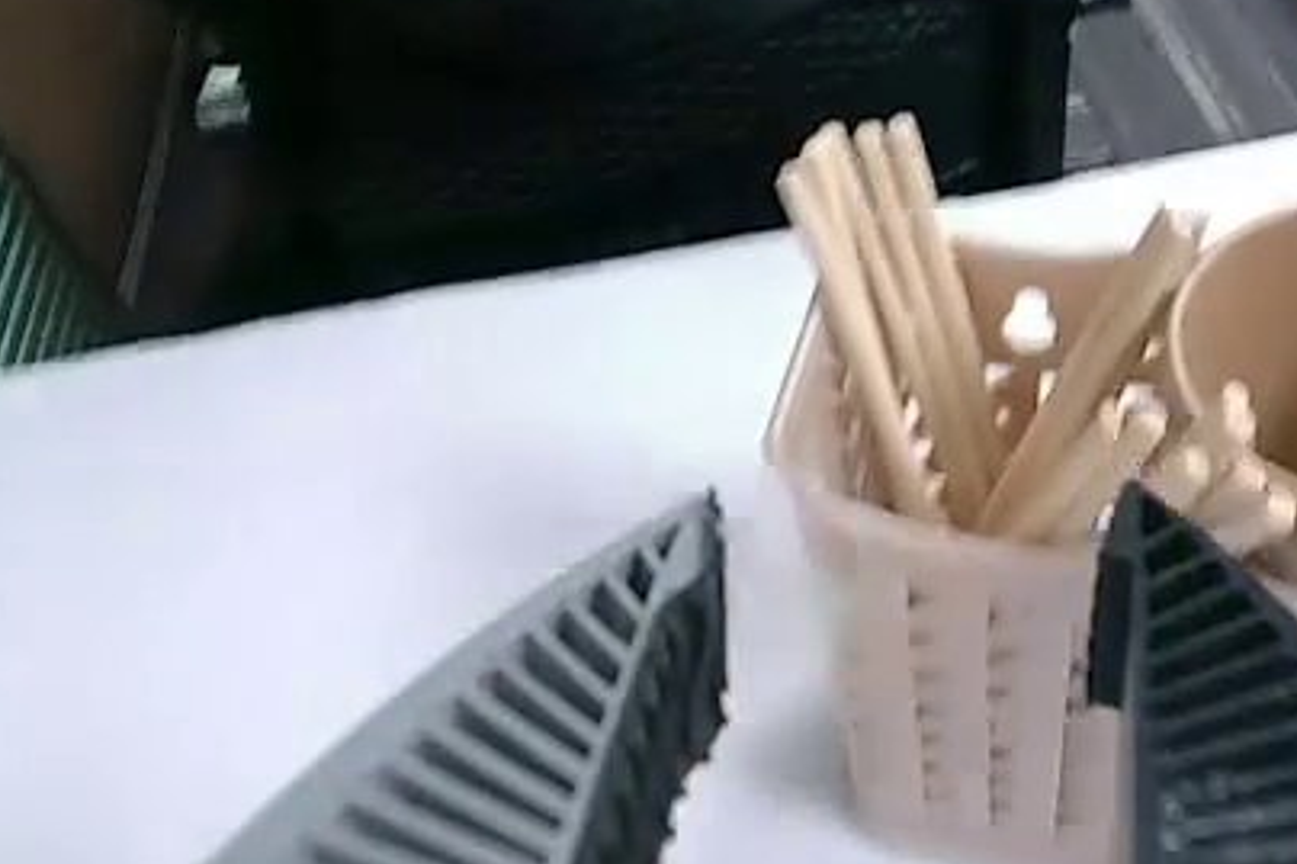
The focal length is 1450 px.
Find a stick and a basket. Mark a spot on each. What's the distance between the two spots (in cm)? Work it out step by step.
Stick: at (1144, 277), depth ≈ 26.7 cm
Basket: at (958, 631), depth ≈ 26.7 cm
Offset across the image ≈ 7.3 cm
Depth offset = 26.7 - 26.7 = 0.0 cm
Straight-line distance = sqrt(offset across the image^2 + depth offset^2) = sqrt(7.3^2 + 0.0^2) = 7.3 cm
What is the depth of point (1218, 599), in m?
0.113
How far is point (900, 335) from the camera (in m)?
0.298
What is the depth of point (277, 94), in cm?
79.5
